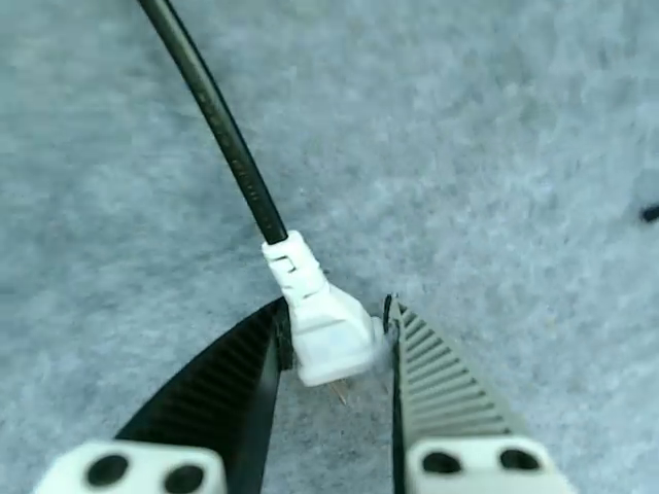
What distance is the spot at pixel x=191, y=341 from the camera at? -> 13 cm
please estimate depth for the grey carpet located at x=494, y=124 -> 11 cm
is the loose two-prong plug located at x=324, y=329 behind the spot at pixel x=613, y=416 depth-wise
Write 1 for yes and 0 for no. -> 0
i need the depth for the spot at pixel x=245, y=268 -> 12 cm
Checking: how far is the spot at pixel x=441, y=344 from the grey carpet located at x=494, y=124? -> 5 cm
how far is it the loose two-prong plug located at x=324, y=329 to the spot at pixel x=495, y=170 -> 6 cm
